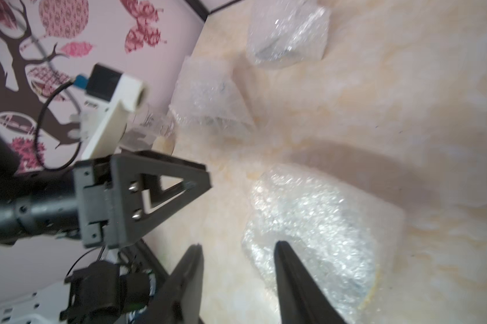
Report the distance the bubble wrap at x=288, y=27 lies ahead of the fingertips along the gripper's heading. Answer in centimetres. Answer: 28.8 cm
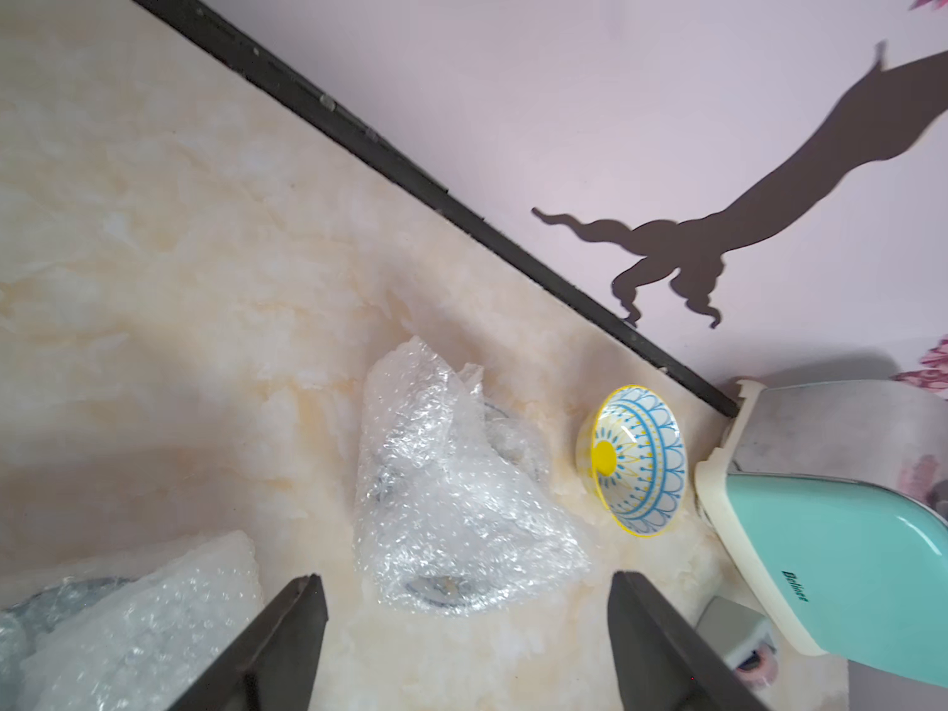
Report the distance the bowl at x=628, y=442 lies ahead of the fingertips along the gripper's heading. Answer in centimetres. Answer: 27.7 cm
